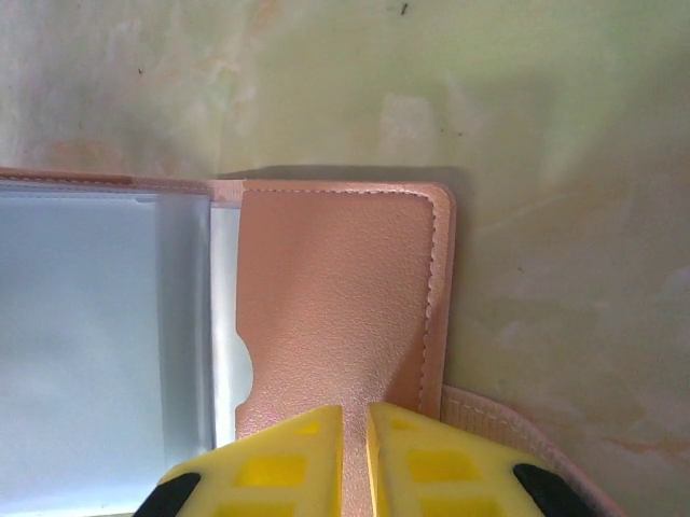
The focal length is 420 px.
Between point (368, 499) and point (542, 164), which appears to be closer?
point (542, 164)

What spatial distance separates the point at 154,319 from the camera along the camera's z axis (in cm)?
11.5

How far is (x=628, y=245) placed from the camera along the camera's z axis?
68 mm

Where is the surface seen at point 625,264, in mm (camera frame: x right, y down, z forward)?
(45, 1, 68)

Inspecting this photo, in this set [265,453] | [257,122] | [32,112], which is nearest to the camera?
[265,453]

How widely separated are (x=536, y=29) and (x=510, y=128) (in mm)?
17

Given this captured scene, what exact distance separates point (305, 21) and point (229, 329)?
8.3 centimetres

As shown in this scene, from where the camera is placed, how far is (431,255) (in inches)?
3.41

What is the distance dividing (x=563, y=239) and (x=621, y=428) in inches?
1.30

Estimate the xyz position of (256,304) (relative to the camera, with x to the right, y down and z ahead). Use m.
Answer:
(-0.024, 0.012, 0.111)

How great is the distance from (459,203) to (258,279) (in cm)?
5.5

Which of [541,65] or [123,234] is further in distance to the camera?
[123,234]

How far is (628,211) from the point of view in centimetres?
6.7

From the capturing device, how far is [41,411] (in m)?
0.113

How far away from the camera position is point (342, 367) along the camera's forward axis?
0.099m

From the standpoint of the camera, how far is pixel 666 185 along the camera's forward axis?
6.4cm

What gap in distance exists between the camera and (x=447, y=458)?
71 millimetres

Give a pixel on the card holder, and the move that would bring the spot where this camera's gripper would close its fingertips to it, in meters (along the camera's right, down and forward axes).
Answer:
(334, 302), offset (-0.005, -0.026, 0.006)
